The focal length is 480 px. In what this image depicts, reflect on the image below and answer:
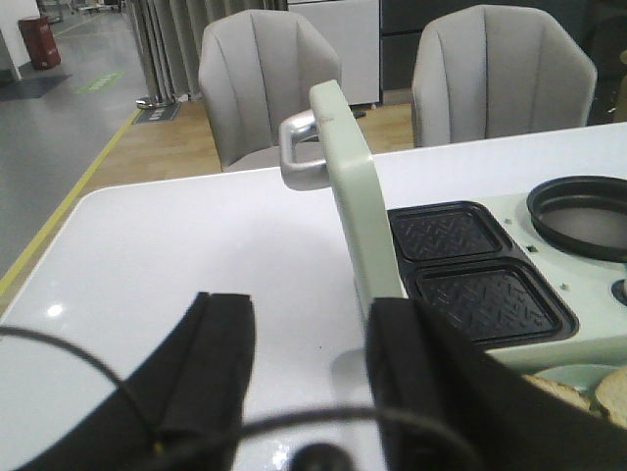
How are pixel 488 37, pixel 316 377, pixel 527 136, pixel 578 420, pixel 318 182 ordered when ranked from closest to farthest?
pixel 578 420 < pixel 318 182 < pixel 316 377 < pixel 527 136 < pixel 488 37

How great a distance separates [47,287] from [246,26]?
1238mm

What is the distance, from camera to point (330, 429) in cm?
42.7

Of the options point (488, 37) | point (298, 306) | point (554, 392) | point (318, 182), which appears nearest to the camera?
point (318, 182)

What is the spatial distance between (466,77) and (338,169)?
1130 millimetres

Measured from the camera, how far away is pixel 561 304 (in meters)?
0.445

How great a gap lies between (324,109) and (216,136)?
1230 millimetres

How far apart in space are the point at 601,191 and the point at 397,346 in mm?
613

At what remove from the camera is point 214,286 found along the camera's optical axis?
24.16 inches

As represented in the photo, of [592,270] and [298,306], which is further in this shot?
[298,306]

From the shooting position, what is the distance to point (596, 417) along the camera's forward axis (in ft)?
0.228

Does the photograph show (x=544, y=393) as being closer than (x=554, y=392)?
Yes

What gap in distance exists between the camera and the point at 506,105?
135.4 centimetres

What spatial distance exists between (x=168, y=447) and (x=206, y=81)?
5.086 feet

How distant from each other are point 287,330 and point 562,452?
48.4 centimetres

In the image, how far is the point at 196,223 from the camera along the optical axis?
751mm

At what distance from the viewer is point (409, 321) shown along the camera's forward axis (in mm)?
103

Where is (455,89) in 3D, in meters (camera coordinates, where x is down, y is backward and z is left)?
(-0.342, -1.333, -0.389)

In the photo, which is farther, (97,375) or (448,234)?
(448,234)

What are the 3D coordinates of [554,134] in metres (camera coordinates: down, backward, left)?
(-0.150, -0.922, -0.456)

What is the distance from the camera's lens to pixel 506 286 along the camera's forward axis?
479 mm

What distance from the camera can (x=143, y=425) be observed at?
71 mm

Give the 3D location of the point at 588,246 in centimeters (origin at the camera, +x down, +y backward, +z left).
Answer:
(3.4, -49.3, -27.9)
